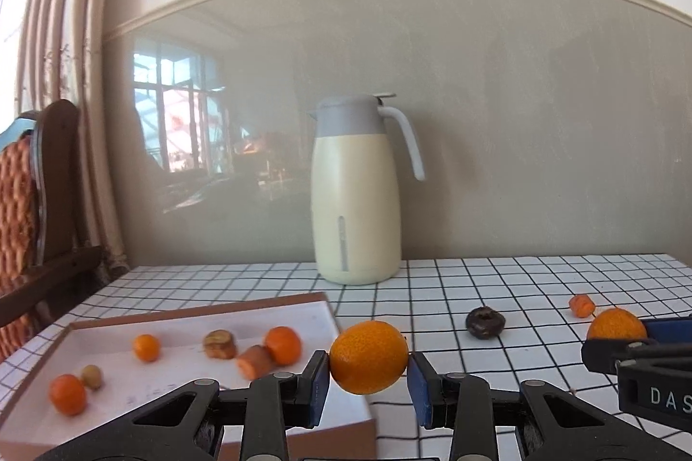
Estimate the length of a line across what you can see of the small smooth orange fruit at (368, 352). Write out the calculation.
Real span ≈ 3.1 cm
Edge pixels: (368, 321), (368, 394)
Span in the image = 394 − 321 = 73 px
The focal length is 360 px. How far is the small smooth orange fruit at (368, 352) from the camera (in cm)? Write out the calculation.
Distance = focal length × real span / span in the image = 360 × 3.1 / 73 = 15.3 cm
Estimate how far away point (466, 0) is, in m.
0.48
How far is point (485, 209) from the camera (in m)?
0.61
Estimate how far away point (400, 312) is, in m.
0.45
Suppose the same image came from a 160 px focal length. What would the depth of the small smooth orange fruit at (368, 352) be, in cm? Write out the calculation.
Distance = focal length × real span / span in the image = 160 × 3.1 / 73 = 6.8 cm
